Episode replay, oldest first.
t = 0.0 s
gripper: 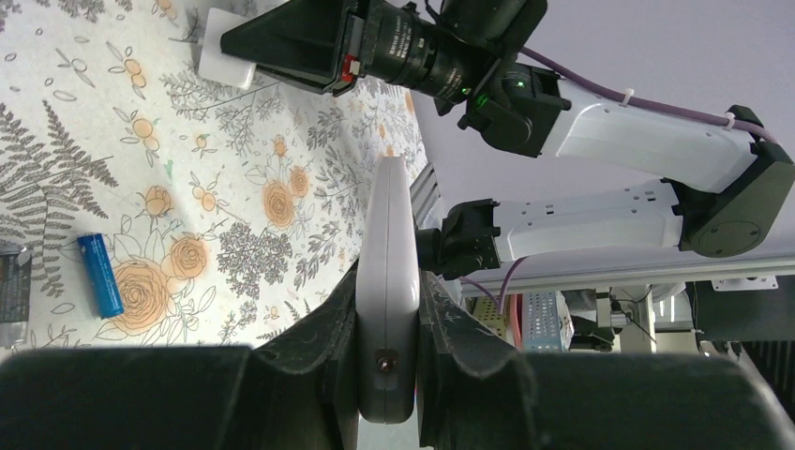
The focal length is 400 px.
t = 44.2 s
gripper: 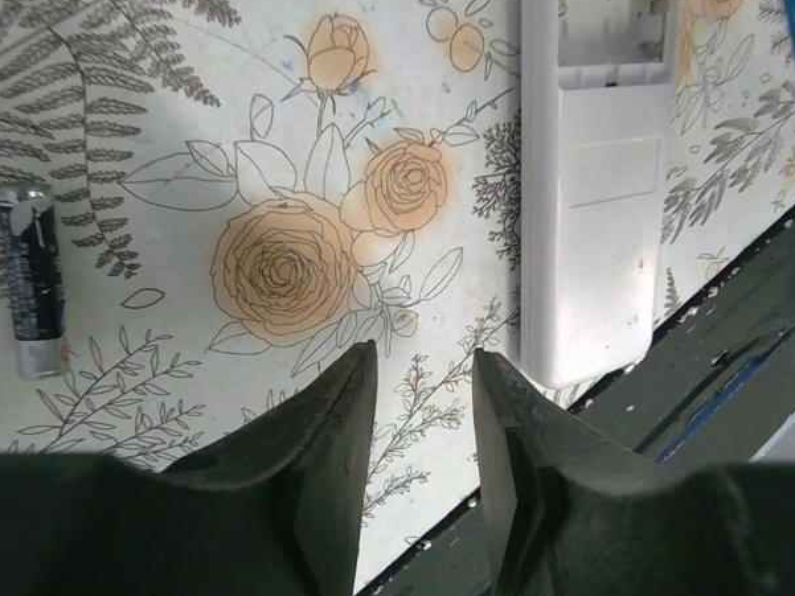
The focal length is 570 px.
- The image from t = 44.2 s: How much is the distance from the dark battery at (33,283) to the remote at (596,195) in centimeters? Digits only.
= 15.0
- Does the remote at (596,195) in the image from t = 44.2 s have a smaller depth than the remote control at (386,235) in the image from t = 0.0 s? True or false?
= false
